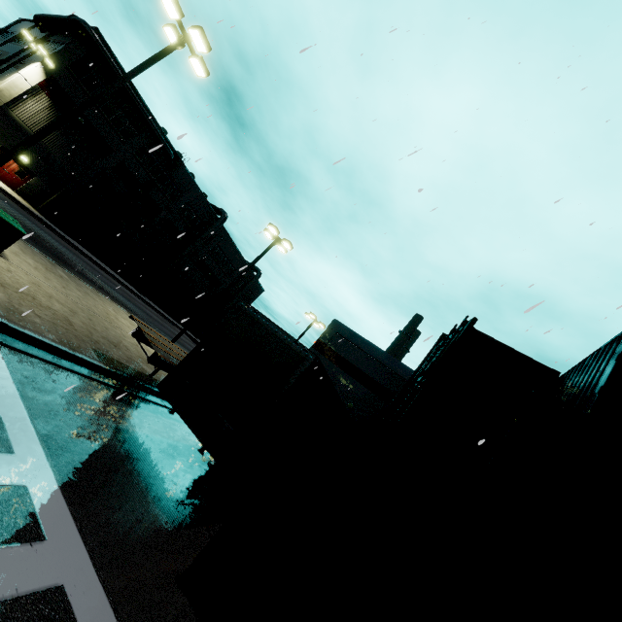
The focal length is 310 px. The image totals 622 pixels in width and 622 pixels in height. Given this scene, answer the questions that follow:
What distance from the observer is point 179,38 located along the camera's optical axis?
11297 mm

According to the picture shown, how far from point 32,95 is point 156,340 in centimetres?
3104

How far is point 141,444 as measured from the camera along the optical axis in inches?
288

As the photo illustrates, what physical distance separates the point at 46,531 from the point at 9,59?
44.4m

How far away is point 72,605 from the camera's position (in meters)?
3.23

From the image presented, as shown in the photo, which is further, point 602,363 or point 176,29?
point 176,29

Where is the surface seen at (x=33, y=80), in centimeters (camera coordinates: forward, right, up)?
(2555, -2279, 1896)

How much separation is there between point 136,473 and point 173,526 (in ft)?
4.20

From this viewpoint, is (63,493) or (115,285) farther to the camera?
(115,285)

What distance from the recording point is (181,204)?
131 ft

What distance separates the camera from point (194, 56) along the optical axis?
11844 millimetres

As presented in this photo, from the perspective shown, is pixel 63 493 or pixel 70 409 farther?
pixel 70 409

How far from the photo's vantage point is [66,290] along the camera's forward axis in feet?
42.1

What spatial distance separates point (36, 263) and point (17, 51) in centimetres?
3247

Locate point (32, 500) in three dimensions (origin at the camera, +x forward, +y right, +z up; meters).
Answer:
(3.91, -3.50, -2.38)

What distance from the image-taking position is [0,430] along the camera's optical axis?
4.45 meters

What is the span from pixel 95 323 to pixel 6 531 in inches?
403

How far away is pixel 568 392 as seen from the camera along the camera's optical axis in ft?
22.6

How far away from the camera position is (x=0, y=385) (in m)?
5.26

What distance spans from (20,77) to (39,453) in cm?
3492

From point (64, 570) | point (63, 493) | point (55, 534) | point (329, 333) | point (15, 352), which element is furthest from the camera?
point (329, 333)

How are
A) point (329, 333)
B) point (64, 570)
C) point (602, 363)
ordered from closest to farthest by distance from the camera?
point (64, 570)
point (602, 363)
point (329, 333)

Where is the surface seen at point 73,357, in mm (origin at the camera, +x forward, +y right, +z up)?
(7945, -6071, -1179)
